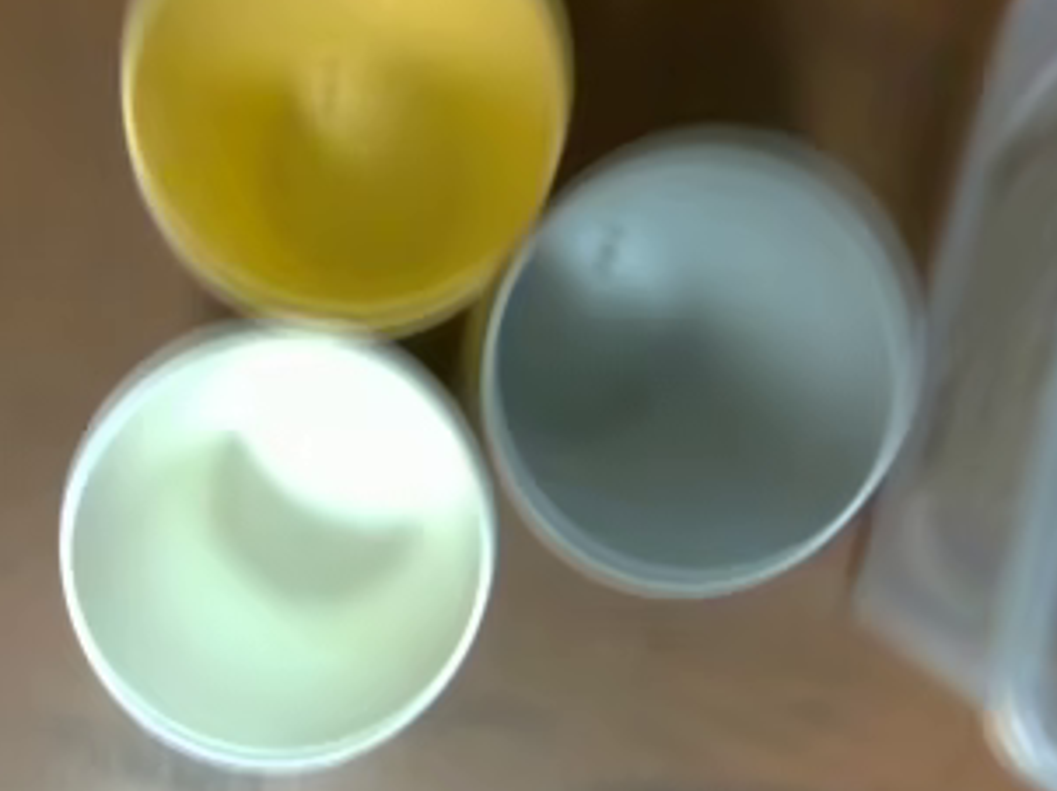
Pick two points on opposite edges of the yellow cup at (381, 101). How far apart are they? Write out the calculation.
Actual size ≈ 7.4 cm
Opposite edges: (124, 101), (568, 101)
Size in the image = 568 - 124 = 444 px
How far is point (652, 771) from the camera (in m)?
0.292
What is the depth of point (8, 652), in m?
0.286
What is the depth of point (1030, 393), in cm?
20.5
